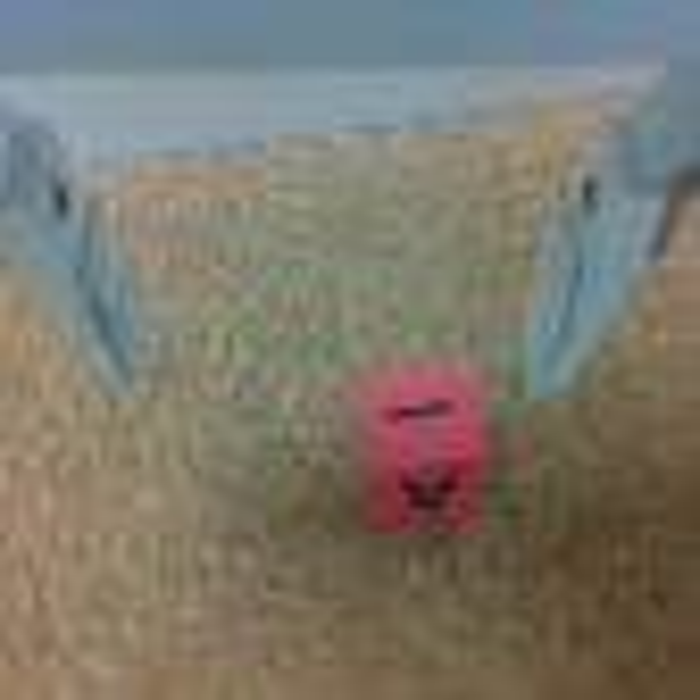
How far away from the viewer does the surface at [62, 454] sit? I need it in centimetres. 28.7 centimetres
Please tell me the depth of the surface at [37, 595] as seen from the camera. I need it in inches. 10.1 inches
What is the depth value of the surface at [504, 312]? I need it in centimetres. 32.1 centimetres
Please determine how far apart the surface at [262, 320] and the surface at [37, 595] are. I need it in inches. 4.7 inches
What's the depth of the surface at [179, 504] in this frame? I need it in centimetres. 27.5 centimetres
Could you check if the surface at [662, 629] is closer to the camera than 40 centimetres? yes
